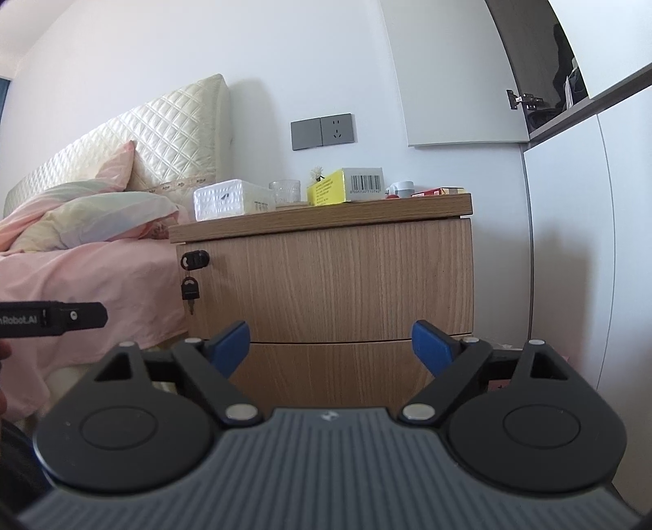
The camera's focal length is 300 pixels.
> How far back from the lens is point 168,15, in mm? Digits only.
828
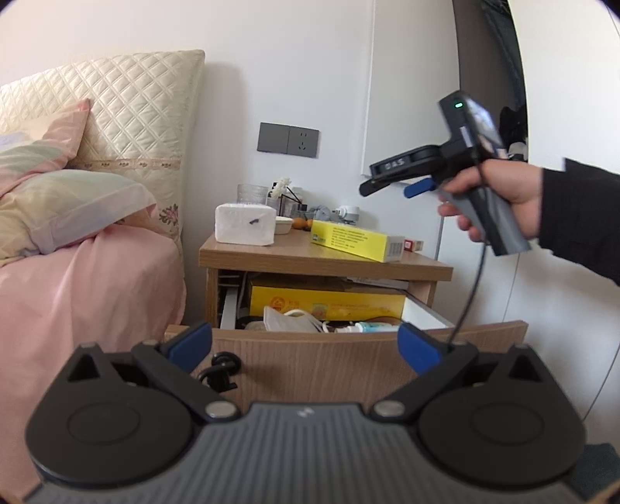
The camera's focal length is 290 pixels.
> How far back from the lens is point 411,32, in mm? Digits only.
723
